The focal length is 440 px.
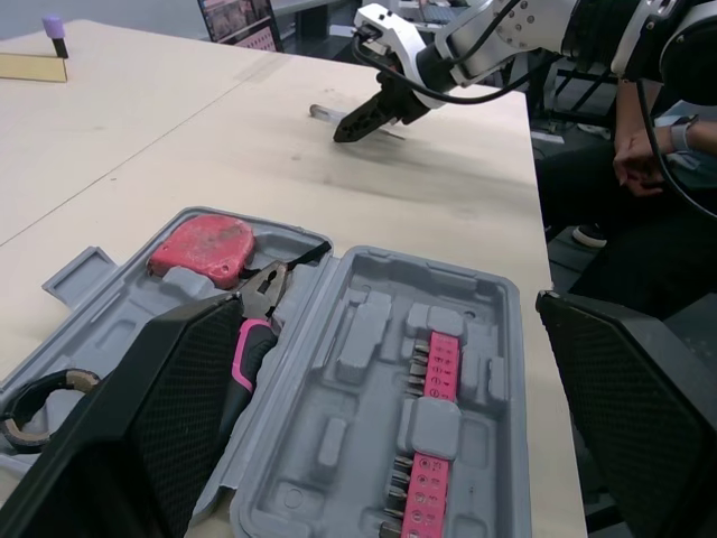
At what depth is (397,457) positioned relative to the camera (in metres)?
0.199

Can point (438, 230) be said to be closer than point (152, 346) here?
No

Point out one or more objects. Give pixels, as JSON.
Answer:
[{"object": "seated person", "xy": [663, 122]}]

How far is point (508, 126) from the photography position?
1.773ft

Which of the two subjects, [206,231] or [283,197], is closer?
[206,231]

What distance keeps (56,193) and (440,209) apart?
322 millimetres

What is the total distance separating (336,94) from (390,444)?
1.574 feet

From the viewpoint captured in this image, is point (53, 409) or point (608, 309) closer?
point (608, 309)

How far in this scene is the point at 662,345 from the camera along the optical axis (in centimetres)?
6.7

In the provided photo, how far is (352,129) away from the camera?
1.506 feet

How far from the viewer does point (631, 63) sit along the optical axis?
1.032ft

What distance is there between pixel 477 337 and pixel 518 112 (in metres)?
0.450

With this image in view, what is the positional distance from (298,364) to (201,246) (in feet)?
0.379

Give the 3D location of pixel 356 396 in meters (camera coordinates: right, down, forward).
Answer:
(0.000, 0.064, 0.225)

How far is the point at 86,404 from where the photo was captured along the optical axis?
0.196 feet

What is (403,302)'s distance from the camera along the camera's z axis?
0.285 metres

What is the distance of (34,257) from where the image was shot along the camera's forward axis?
0.301m

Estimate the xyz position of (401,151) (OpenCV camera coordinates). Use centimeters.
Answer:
(4.6, -12.3, 45.6)
